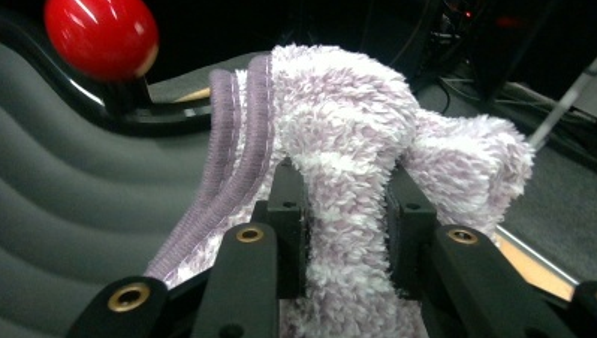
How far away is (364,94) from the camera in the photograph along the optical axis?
0.321 feet

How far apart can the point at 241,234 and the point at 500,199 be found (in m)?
0.083

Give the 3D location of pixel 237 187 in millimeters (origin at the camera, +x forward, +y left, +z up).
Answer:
(121, 23, -7)

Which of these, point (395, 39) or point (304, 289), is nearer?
point (304, 289)

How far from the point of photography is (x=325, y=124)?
0.308 feet

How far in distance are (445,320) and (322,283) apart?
2.9 centimetres

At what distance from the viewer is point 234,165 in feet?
0.408

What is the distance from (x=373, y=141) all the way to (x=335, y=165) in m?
0.013

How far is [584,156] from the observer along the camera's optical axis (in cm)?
141.9

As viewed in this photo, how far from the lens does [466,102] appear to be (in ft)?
5.314

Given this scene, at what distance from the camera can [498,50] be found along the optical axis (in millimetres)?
1402

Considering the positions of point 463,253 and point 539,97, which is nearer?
point 463,253

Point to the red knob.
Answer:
(100, 32)

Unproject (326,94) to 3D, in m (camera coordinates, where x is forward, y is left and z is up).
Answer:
(0.103, -0.009, 0.023)

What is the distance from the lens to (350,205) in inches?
3.37

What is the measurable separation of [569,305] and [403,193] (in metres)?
0.039

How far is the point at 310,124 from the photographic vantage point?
0.315ft

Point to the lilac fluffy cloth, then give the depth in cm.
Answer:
(347,126), 9.2 cm

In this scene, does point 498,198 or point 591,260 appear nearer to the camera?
point 498,198
